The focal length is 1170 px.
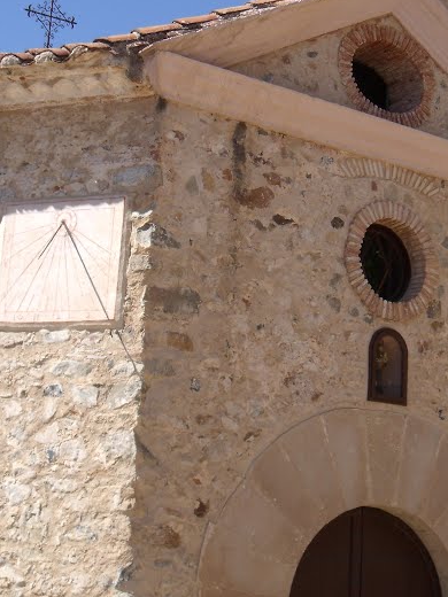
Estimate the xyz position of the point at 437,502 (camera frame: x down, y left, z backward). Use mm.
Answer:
(1367, -1434, -7996)

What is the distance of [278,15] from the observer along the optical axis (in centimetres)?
765

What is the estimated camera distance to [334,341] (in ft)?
25.2

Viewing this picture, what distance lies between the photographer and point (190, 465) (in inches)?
273

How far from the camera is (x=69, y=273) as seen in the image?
7120mm

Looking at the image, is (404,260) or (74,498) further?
(404,260)

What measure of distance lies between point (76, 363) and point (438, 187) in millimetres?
3012

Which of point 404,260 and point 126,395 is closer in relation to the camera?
point 126,395

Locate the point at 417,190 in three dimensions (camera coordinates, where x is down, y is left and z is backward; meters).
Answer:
(-0.77, -1.37, -8.26)

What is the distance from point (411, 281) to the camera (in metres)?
8.19

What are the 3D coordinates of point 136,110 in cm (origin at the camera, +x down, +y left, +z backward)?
(-116, 54, -719)

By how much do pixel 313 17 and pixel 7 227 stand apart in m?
2.52

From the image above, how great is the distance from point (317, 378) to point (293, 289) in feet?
1.93

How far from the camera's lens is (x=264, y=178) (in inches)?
295

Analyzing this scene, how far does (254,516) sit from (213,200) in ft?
6.32

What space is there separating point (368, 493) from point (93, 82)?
3.16m

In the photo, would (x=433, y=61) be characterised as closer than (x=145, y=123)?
No

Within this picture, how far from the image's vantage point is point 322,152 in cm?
780

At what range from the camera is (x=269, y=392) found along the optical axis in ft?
24.1

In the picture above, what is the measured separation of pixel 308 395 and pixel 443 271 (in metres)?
1.51

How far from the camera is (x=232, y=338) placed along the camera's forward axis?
7200mm
